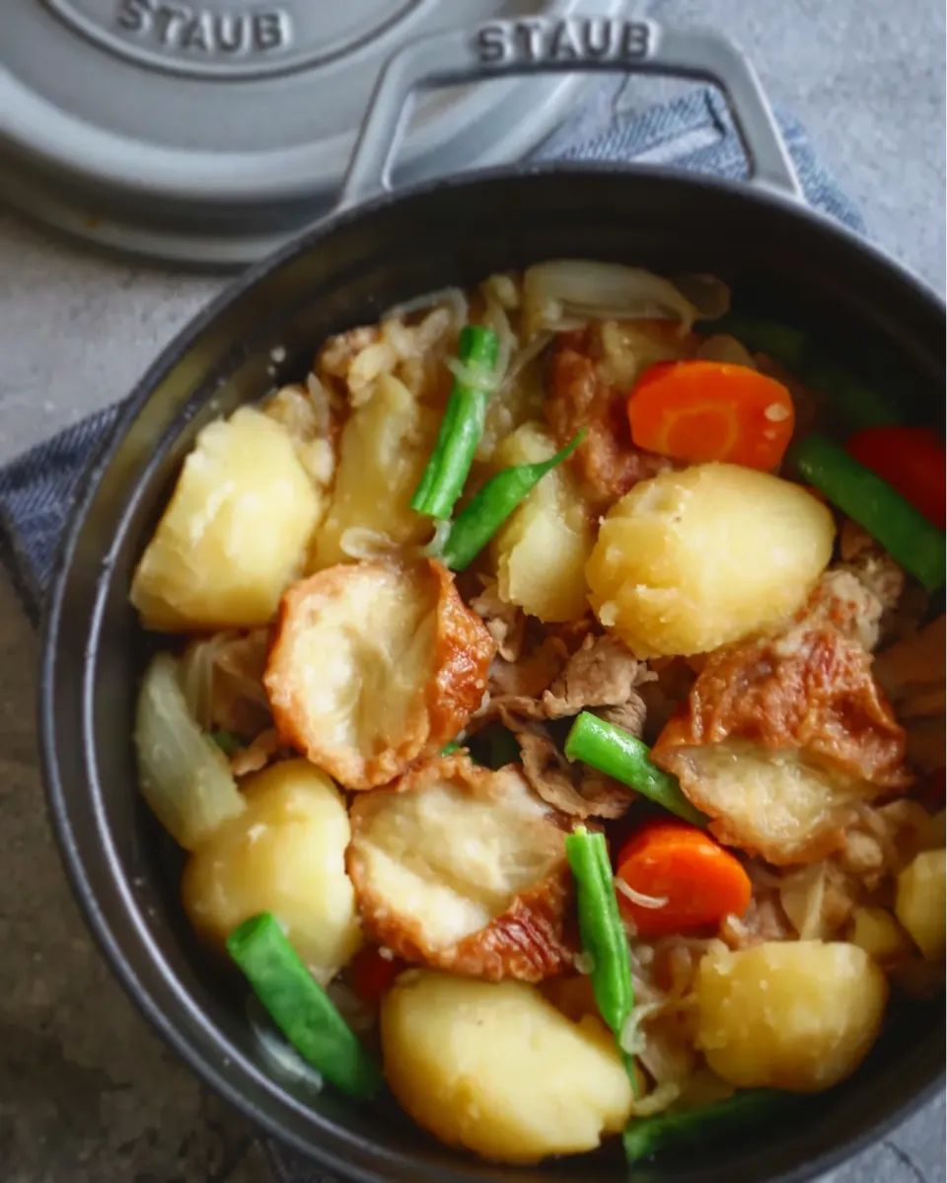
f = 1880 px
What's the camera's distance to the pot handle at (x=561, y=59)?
About 39.5 cm.
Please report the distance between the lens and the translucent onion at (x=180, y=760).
About 41.2 cm.
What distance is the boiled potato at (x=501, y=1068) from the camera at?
About 39.0 cm.
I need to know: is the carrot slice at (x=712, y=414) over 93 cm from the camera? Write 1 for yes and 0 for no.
0
